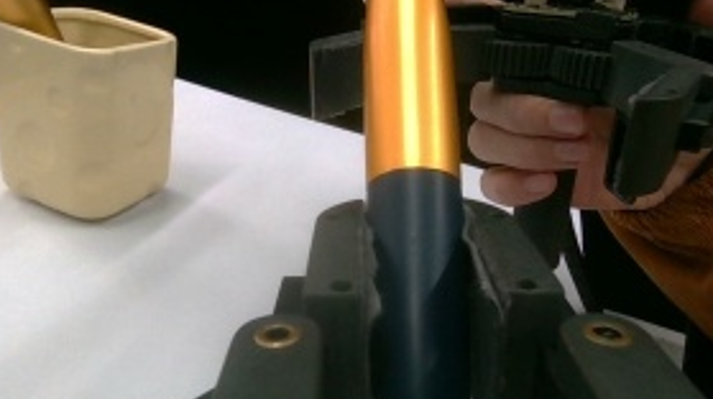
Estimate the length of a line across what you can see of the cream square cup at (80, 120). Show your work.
Real size ~ 13.6 cm
Opposite edges: (80, 8), (80, 216)
Apparent size = 216 - 8 = 208 px
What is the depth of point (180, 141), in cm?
47.5
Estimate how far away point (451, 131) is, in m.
0.090
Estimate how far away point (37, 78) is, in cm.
29.8
